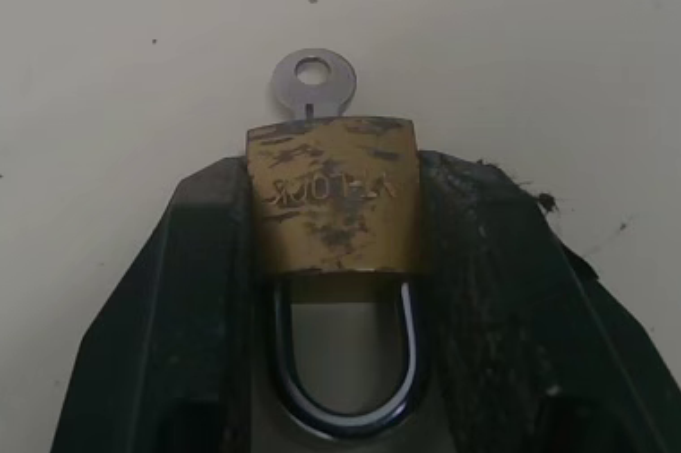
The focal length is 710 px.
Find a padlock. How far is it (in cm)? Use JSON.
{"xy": [334, 178], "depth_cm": 9.1}
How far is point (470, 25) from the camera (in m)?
0.125
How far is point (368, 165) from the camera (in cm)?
9.2
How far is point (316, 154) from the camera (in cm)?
9.3
